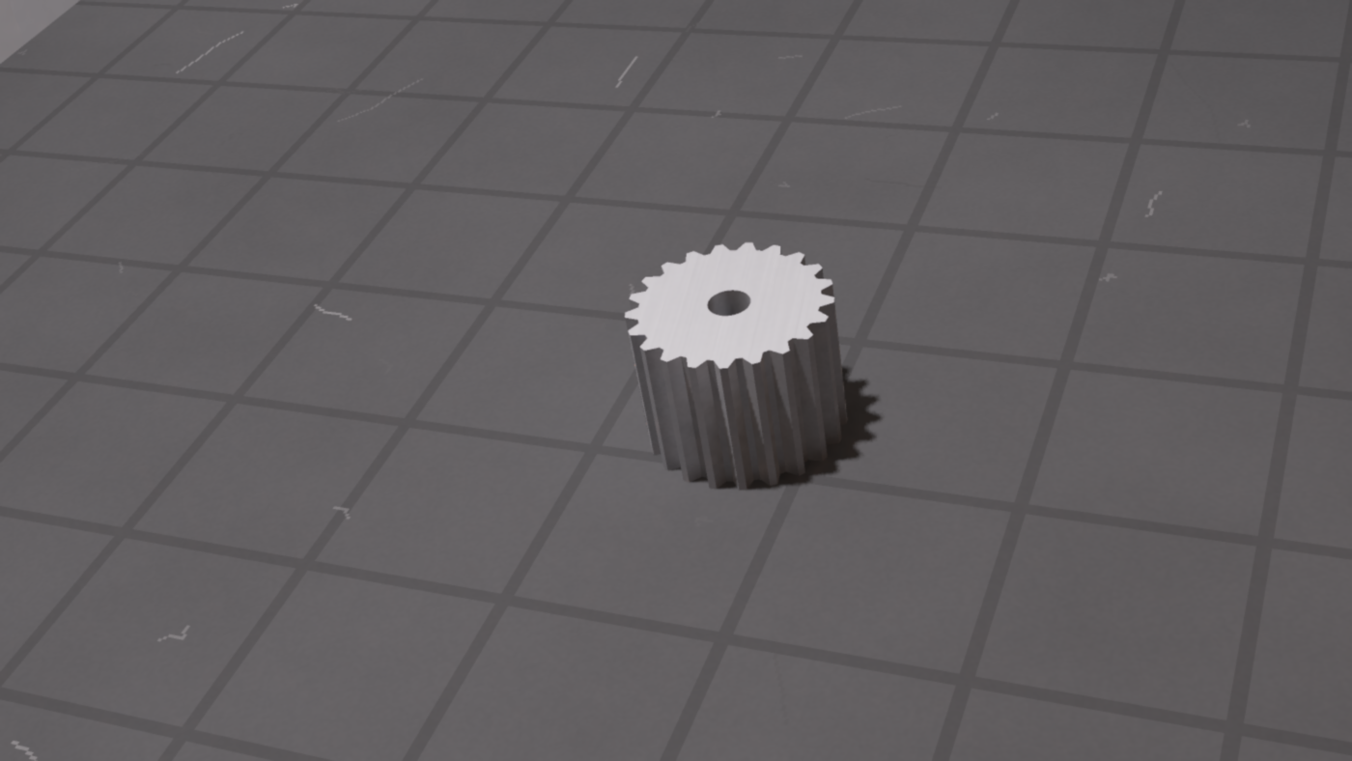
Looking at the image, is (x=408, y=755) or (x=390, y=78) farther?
(x=390, y=78)

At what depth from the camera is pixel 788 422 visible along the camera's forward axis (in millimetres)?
239

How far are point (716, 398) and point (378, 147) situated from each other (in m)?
0.124

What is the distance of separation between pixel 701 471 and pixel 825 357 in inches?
0.94

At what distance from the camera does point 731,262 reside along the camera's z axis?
0.249 meters

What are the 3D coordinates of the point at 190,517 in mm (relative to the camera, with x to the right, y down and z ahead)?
(-70, 20, 256)

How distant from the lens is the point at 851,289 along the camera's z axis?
0.277m

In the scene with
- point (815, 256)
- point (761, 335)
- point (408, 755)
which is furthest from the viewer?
point (815, 256)

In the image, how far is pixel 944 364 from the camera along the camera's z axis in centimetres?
25.9

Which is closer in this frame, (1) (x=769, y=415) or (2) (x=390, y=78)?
(1) (x=769, y=415)

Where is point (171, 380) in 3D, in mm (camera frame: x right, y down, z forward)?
(-81, 0, 284)

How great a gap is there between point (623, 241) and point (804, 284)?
0.200 feet

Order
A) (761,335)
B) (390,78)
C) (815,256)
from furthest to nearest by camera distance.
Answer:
(390,78), (815,256), (761,335)

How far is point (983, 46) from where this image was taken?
33.1 centimetres

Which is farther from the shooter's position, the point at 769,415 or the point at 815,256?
the point at 815,256

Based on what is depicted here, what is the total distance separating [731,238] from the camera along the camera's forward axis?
29.3 cm

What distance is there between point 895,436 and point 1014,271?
0.042 meters

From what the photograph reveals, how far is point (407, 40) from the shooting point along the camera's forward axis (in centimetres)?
36.8

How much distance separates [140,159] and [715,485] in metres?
0.158

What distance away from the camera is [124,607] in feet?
0.797

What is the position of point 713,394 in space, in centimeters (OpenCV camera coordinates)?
(0.5, 0.2, 23.6)

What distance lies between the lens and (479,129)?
1.094ft
